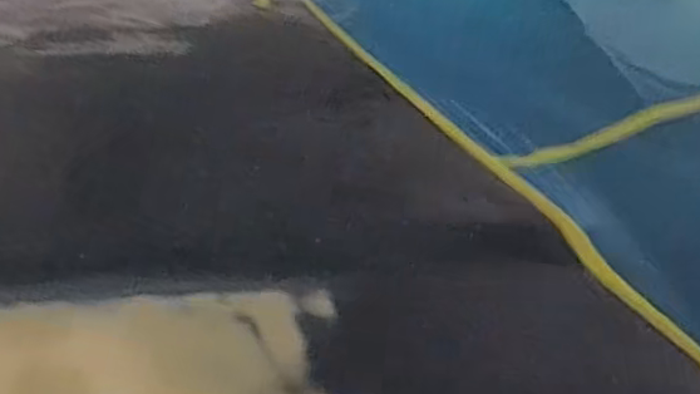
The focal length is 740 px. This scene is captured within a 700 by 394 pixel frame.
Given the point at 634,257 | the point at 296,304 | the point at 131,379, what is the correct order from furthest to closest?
the point at 634,257, the point at 296,304, the point at 131,379

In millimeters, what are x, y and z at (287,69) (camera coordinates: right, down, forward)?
(-72, -148, 873)

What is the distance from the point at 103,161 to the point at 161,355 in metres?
0.40

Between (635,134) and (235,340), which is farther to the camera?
(635,134)

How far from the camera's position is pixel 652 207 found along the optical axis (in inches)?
21.48

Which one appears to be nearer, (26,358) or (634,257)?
(26,358)

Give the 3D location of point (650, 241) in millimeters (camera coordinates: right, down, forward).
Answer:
(216, 32, 529)

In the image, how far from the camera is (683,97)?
1.980 feet

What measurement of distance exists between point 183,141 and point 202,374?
1.312 ft

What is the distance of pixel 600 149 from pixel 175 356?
0.38 metres

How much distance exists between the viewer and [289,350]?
0.43 meters

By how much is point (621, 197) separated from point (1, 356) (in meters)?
0.44

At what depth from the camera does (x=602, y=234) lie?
1.810 feet

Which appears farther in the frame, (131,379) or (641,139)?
(641,139)

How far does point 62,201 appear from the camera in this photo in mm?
755

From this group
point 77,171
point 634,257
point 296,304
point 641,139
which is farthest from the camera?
point 77,171

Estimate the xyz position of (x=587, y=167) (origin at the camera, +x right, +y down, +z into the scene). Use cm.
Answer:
(19.2, -2.4, 59.7)

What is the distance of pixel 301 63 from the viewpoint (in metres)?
0.90

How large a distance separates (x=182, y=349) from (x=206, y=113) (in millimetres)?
417

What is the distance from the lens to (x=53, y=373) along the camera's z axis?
0.42 meters

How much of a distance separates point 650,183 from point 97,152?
54.8 cm

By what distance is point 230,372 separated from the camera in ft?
1.40

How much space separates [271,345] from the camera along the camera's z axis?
439 millimetres
